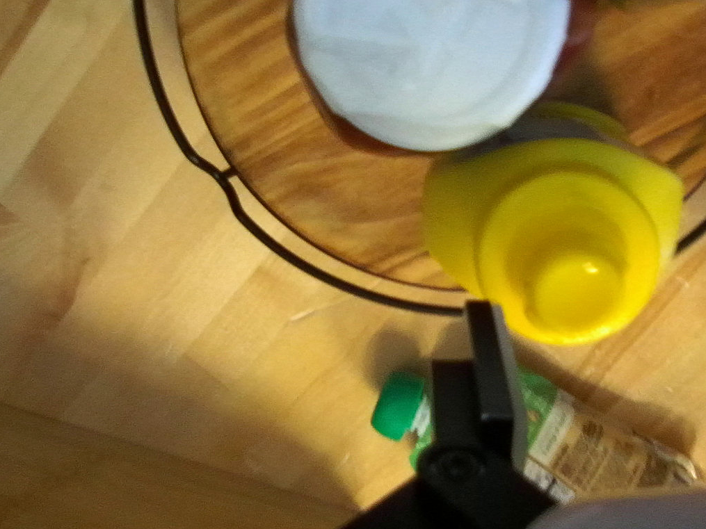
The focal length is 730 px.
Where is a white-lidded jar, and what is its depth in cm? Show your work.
Position in the image: (435, 17)
Edge pixels: (293, 20), (569, 20)
Size in the image = 569 − 293 = 276 px
Real size ≈ 5.4 cm
Depth = focal length × real size / size in the image = 730 × 5.4 / 276 = 14.3 cm
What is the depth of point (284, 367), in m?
0.36
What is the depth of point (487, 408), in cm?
11.3
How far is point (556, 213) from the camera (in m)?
0.16
